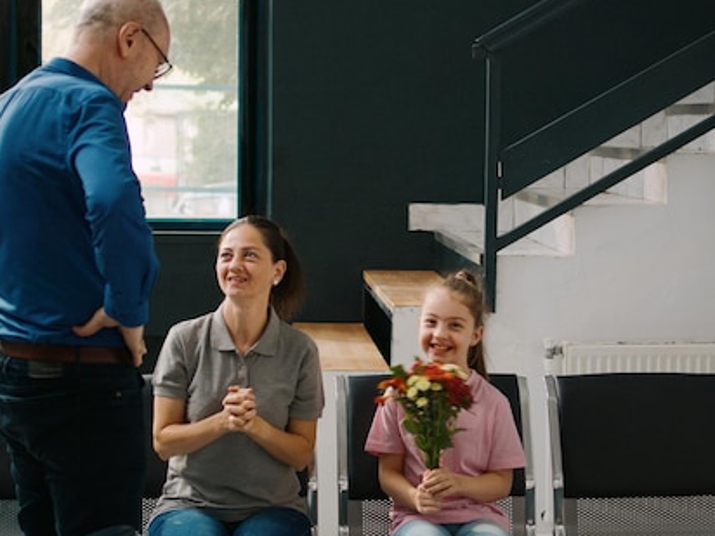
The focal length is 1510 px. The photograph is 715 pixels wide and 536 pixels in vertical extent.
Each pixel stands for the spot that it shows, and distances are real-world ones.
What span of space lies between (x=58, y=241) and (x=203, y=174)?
3.68m

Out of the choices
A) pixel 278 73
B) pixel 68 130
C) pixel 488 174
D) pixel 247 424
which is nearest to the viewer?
pixel 68 130

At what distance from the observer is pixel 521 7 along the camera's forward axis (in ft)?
20.8

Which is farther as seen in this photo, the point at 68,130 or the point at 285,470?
the point at 285,470

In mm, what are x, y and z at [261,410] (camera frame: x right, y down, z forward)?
(-233, 344, 3644)

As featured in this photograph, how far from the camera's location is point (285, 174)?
20.7 feet

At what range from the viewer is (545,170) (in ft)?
18.1

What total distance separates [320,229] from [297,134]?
41 centimetres

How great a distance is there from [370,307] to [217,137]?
3.36 feet

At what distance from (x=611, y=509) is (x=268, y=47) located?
3.07 m

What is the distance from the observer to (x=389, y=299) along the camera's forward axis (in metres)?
5.24

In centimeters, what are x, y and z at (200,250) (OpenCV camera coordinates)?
(-67, -7, 642)

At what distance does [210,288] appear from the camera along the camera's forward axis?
6.42 m

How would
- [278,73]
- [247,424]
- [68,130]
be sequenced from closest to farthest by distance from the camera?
[68,130], [247,424], [278,73]

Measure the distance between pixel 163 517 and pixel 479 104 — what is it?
10.7 feet

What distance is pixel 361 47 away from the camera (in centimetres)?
628

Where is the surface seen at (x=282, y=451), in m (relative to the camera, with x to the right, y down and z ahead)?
(-0.18, 0.44, 3.58)

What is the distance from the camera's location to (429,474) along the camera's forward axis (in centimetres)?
351

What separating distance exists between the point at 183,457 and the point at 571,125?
101 inches

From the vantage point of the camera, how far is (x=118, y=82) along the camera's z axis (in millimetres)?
3047

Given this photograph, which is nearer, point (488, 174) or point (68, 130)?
point (68, 130)

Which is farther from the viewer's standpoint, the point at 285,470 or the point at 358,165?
the point at 358,165

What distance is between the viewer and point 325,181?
6323 mm
